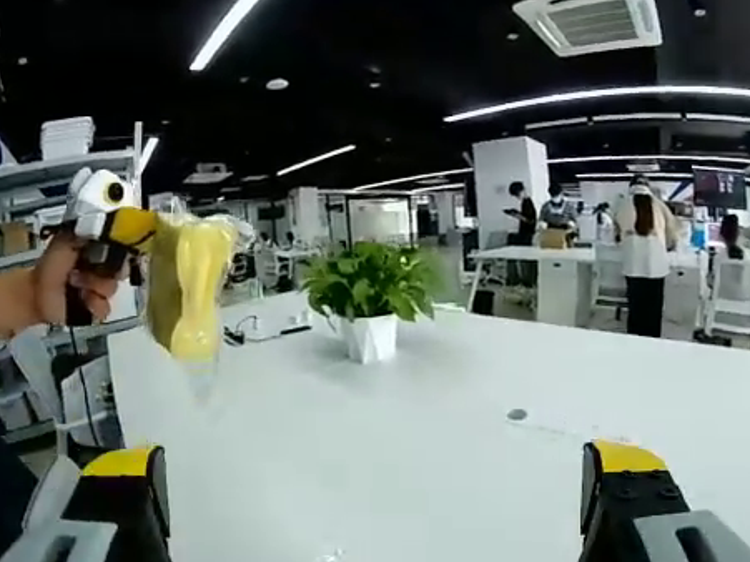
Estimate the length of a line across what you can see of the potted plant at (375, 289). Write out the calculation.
True span: about 26.7 cm
Endpoints: (339, 318), (422, 254)
Span in the image = sqrt((422 - 339)^2 + (318 - 254)^2) = 105 px
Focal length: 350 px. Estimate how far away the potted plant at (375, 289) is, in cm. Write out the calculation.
Distance = focal length * true span / span in the image = 350 * 26.7 / 105 = 89.0 cm
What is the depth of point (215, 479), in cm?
45.6
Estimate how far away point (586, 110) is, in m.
3.80
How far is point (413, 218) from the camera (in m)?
5.69
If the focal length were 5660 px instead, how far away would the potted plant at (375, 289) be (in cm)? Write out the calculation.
Distance = focal length * true span / span in the image = 5660 * 26.7 / 105 = 1439.3 cm
